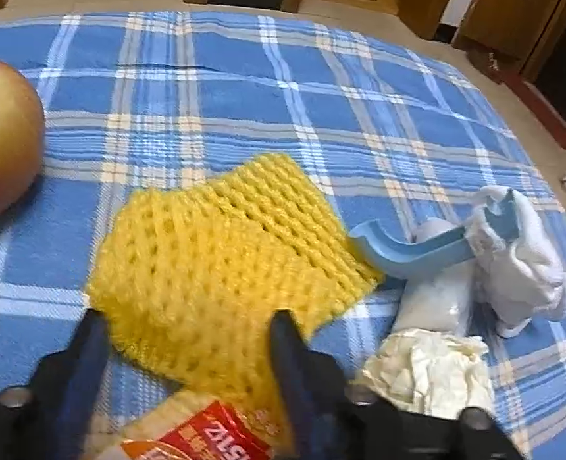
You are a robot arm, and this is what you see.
Pixel x=403, y=80 appears at a camera distance of 31 cm.
Of the pair pixel x=168, y=265 and pixel x=476, y=57, the one farther out is pixel x=476, y=57.
In the real scene, pixel x=57, y=370 and pixel x=168, y=265 are separated by 5 cm, point to point.
In camera coordinates, pixel x=45, y=6 has a depth of 125 cm.
Comparing pixel x=427, y=383 and pixel x=66, y=60, the smaller distance from the camera belongs to pixel x=427, y=383.
Pixel x=403, y=80 and pixel x=427, y=383 are 27 cm apart.
